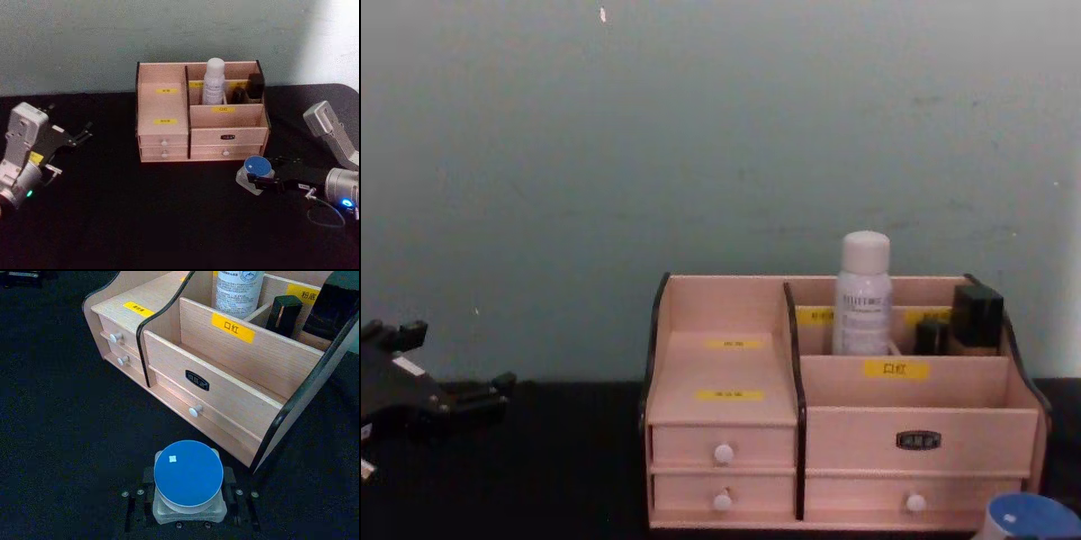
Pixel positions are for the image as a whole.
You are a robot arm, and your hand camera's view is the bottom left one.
Prompt: Please identify which of pixel <263, 413> and pixel <295, 421> is nearest the camera.
Response: pixel <263, 413>

Prompt: Please identify which of pixel <220, 335> and pixel <144, 310> is nearest the camera.
Response: pixel <220, 335>

Prompt: Please identify which of pixel <131, 453> and pixel <245, 400> is nearest the camera.
Response: pixel <245, 400>

Prompt: In this picture, how far from the camera is pixel <285, 493>? [millimetres]
Response: 207

Prompt: Pixel <245, 400> from pixel <285, 493>, distance? [millimetres]
Response: 102

